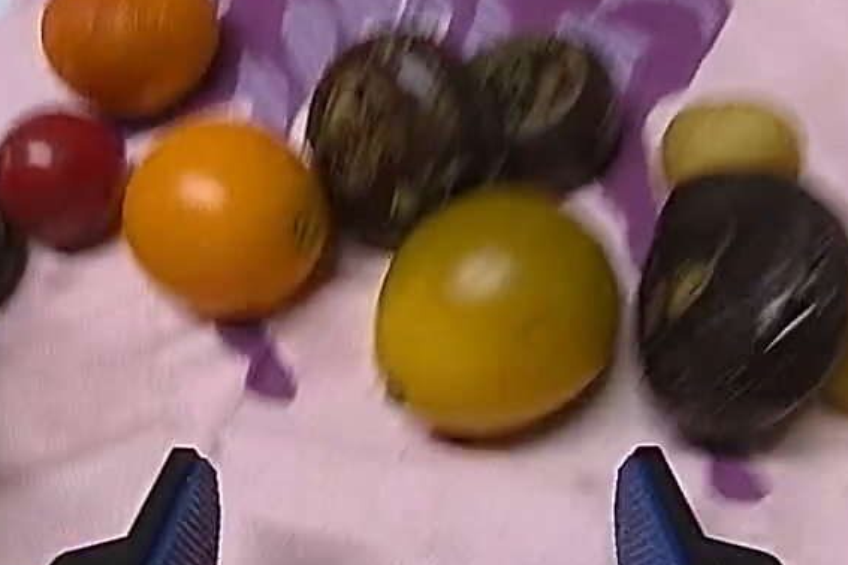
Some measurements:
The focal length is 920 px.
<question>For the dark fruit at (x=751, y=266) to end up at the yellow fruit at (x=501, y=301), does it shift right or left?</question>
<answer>Left</answer>
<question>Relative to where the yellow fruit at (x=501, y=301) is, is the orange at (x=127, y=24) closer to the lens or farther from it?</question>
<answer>Farther</answer>
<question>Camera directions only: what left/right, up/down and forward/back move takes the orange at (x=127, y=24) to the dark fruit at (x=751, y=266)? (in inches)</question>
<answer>Right by 4.5 inches, down by 2.1 inches and back by 2.9 inches</answer>
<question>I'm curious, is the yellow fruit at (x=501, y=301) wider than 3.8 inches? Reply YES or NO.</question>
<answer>NO</answer>
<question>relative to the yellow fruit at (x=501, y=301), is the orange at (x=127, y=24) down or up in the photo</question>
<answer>Up</answer>
